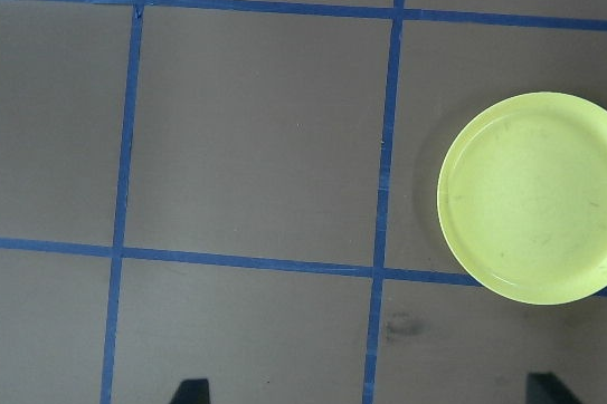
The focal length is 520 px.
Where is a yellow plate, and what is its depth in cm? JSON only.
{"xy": [544, 198], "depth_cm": 46.3}
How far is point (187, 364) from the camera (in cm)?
48.0
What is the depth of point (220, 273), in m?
0.479
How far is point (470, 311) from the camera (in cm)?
46.8
